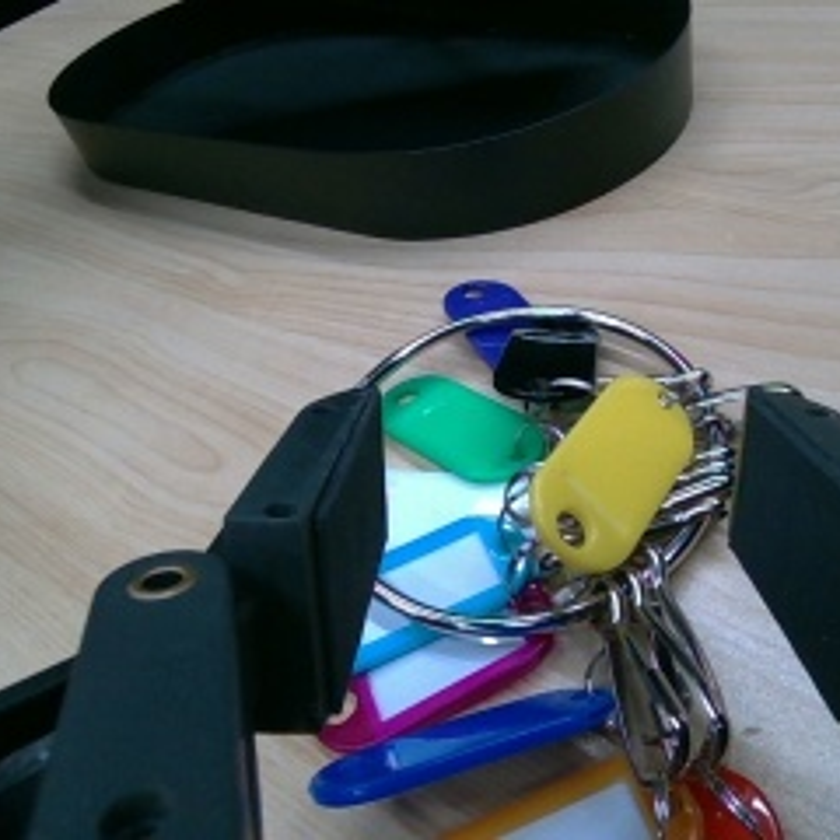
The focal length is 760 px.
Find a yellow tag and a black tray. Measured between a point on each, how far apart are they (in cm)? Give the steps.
Yellow tag: pixel (610, 470), depth: about 13.5 cm
Black tray: pixel (411, 117), depth: about 30.8 cm
Offset across the image: about 14.3 cm
Depth offset = 30.8 - 13.5 = 17.3 cm
Total distance = sqrt(offset across the image^2 + depth offset^2) = sqrt(14.3^2 + 17.3^2) = 22.4 cm
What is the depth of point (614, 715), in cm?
11.7
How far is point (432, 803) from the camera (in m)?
0.123
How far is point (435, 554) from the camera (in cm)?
15.0
